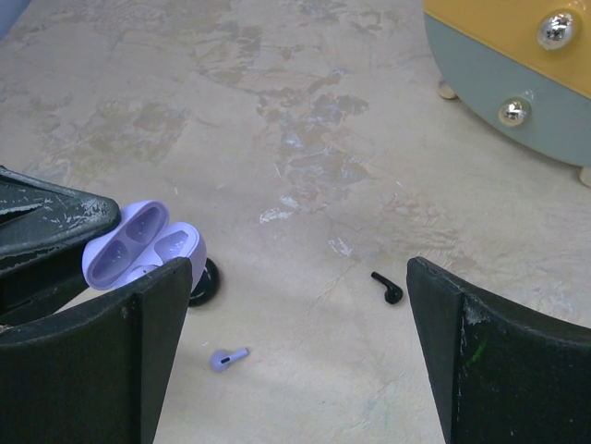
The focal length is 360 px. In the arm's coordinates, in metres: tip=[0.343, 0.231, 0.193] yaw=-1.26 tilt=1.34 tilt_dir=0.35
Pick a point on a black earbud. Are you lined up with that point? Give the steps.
Black earbud: at (394, 293)
Where the gripper would land, going straight down: (342, 333)
Offset right in the image ≈ 0.046 m
Offset up in the image ≈ 0.029 m
Image right, in the arm's axes = (cos(yaw), sin(yaw)) = (cos(-1.26), sin(-1.26)) = (0.306, -0.952)
Image up, in the arm's axes = (-sin(yaw), cos(yaw)) = (0.952, 0.306)
Move = offset right × image right + offset up × image up = 0.046 × (0.306, -0.952) + 0.029 × (0.952, 0.306) = (0.042, -0.035) m
Target = tip + move = (0.343, 0.231) + (0.042, -0.035) = (0.385, 0.196) m
Length of the move = √(0.042² + (-0.035)²) = 0.055 m
Lined up (within 0.02 m)? 0.055 ≥ 0.02, so no
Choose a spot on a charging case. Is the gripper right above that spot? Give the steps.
Charging case: at (142, 242)
Where the gripper would land, going straight down: (342, 333)
Offset right in the image ≈ -0.075 m
Offset up in the image ≈ 0.017 m
Image right, in the arm's axes = (cos(yaw), sin(yaw)) = (cos(-1.26), sin(-1.26)) = (0.306, -0.952)
Image up, in the arm's axes = (-sin(yaw), cos(yaw)) = (0.952, 0.306)
Move = offset right × image right + offset up × image up = -0.075 × (0.306, -0.952) + 0.017 × (0.952, 0.306) = (-0.007, 0.077) m
Target = tip + move = (0.343, 0.231) + (-0.007, 0.077) = (0.336, 0.308) m
Length of the move = √((-0.007)² + 0.077²) = 0.077 m
Lined up (within 0.02 m)? 0.077 ≥ 0.02, so no
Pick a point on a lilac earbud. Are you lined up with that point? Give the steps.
Lilac earbud: at (223, 358)
Where the gripper would land, going straight down: (342, 333)
Offset right in the image ≈ -0.101 m
Offset up in the image ≈ -0.019 m
Image right, in the arm's axes = (cos(yaw), sin(yaw)) = (cos(-1.26), sin(-1.26)) = (0.306, -0.952)
Image up, in the arm's axes = (-sin(yaw), cos(yaw)) = (0.952, 0.306)
Move = offset right × image right + offset up × image up = -0.101 × (0.306, -0.952) + (-0.019) × (0.952, 0.306) = (-0.049, 0.090) m
Target = tip + move = (0.343, 0.231) + (-0.049, 0.090) = (0.294, 0.321) m
Length of the move = √((-0.049)² + 0.090²) = 0.102 m
Lined up (within 0.02 m)? 0.102 ≥ 0.02, so no
